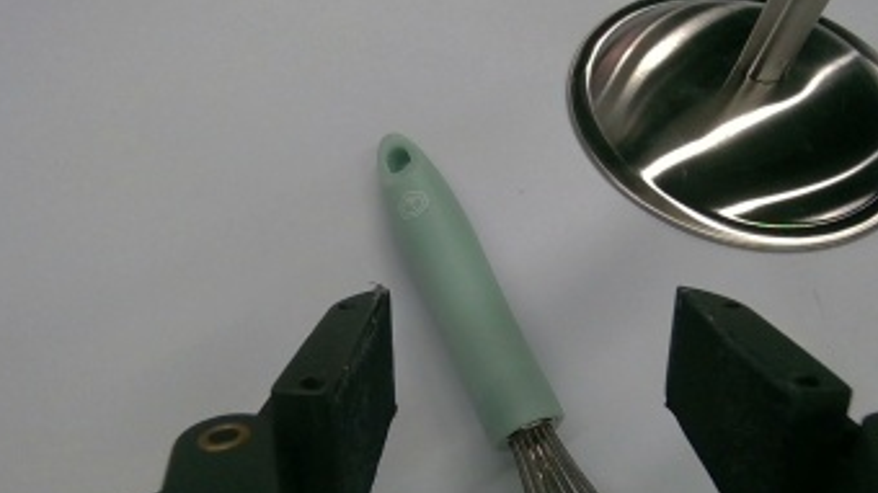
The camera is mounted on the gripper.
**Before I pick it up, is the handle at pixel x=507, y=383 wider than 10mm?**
Yes.

